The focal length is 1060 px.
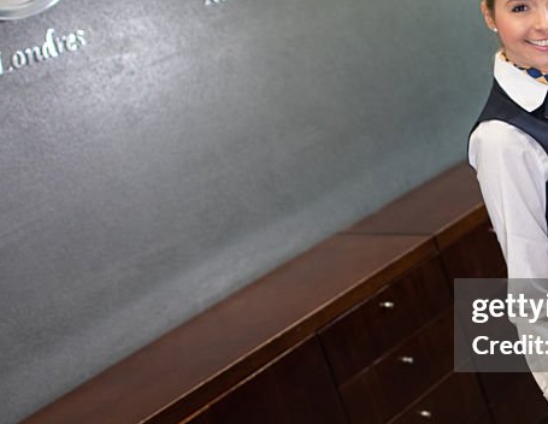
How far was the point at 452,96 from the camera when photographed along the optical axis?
14.2 ft

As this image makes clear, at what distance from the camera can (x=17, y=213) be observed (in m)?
2.97

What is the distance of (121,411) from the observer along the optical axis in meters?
2.71

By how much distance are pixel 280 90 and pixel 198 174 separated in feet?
1.54

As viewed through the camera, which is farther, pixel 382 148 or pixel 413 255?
pixel 382 148

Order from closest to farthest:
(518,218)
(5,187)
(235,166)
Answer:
(518,218), (5,187), (235,166)

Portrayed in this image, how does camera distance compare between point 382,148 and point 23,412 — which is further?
point 382,148

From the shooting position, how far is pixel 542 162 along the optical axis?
2049 mm

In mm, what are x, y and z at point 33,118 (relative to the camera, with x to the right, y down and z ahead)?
(-673, -263, 3007)

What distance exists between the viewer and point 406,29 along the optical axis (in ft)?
13.5

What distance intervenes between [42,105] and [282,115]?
3.06 ft

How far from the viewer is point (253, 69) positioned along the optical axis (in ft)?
11.7

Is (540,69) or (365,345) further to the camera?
(365,345)

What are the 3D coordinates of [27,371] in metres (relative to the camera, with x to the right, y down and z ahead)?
(-0.68, 0.44, 2.98)

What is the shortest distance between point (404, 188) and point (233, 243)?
0.91 m

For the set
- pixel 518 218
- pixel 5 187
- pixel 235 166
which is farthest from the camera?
pixel 235 166

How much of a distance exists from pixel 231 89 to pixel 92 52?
0.54 meters

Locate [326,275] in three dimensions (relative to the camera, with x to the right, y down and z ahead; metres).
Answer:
(0.16, 0.19, 3.27)

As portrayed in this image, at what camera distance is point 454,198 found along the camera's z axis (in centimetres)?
371

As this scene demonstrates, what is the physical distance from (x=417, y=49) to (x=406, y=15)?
0.15 m

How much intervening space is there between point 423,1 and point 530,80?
220 centimetres

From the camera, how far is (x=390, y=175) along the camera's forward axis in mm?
4041

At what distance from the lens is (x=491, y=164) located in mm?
2053
